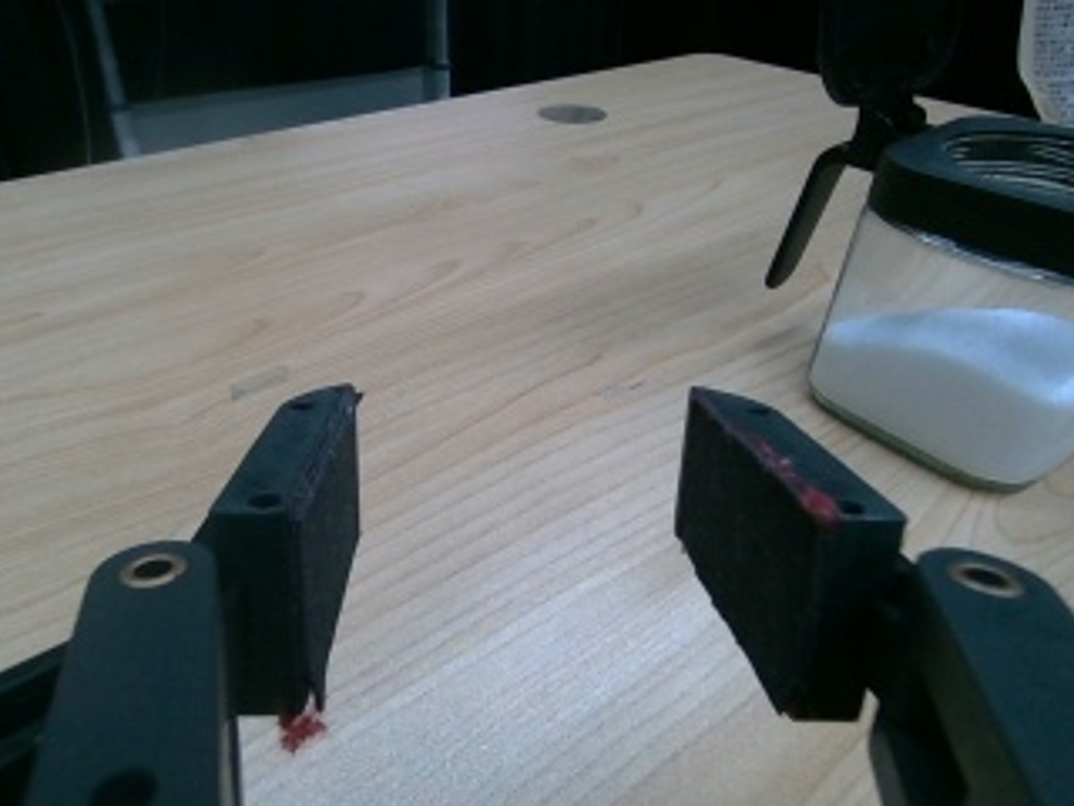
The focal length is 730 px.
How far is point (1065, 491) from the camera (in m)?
0.209
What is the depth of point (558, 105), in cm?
54.1
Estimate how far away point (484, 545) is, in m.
0.195
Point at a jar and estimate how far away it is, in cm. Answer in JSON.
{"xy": [991, 320], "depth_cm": 19.0}
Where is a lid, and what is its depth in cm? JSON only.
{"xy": [1035, 193], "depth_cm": 17.5}
